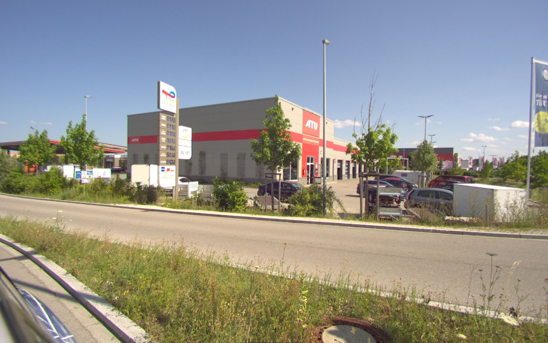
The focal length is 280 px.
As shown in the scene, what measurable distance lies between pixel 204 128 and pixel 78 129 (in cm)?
1504

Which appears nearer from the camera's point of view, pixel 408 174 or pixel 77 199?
pixel 77 199

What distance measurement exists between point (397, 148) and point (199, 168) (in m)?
26.8

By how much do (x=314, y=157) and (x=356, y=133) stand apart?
26000 mm

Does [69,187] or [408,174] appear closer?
[69,187]

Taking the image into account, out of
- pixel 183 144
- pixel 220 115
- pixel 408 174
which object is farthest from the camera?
pixel 408 174

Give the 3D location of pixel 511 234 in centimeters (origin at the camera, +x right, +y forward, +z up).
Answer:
(568, 669, -146)

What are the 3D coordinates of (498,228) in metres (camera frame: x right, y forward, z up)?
(6.36, 7.93, -1.57)

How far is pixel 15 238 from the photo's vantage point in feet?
20.7

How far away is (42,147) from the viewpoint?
24.4 m

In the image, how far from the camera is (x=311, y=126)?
119ft

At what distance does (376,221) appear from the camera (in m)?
9.85

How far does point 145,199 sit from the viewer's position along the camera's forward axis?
51.7ft

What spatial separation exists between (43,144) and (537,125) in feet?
110

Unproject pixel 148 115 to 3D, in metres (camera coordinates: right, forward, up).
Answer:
(-16.60, 38.97, 7.27)

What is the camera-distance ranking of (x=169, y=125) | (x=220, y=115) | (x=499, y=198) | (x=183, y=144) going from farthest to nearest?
1. (x=220, y=115)
2. (x=183, y=144)
3. (x=169, y=125)
4. (x=499, y=198)

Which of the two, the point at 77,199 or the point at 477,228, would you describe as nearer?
the point at 477,228

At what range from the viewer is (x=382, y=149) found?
11.1m

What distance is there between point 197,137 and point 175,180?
19117 millimetres

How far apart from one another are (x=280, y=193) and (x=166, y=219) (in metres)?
5.38

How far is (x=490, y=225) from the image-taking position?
29.9ft

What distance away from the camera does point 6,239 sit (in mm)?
6461

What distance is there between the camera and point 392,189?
14.0 m
